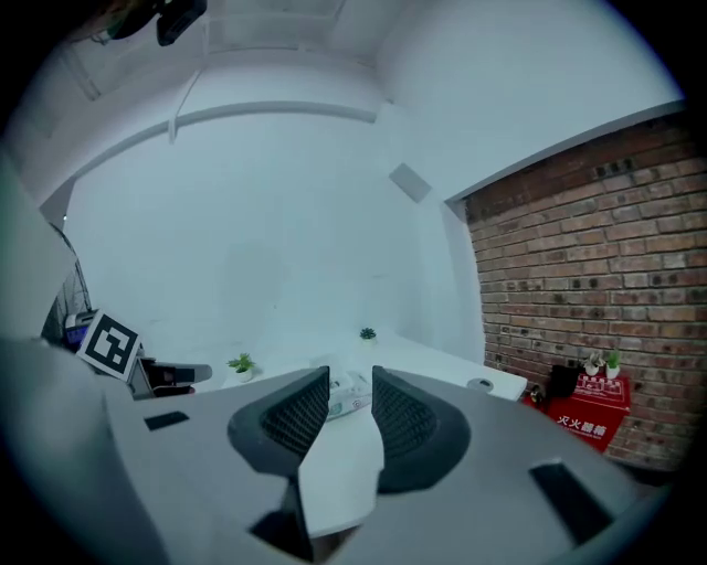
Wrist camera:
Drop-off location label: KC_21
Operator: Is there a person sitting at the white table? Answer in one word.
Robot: No
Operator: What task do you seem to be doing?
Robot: I seem to be reaching with an open gripper towards a pale item on the white table.
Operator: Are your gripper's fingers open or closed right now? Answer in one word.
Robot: Open
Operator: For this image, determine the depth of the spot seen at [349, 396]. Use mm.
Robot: 342
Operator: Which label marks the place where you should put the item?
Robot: The label KC_21
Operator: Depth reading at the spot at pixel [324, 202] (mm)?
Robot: 695
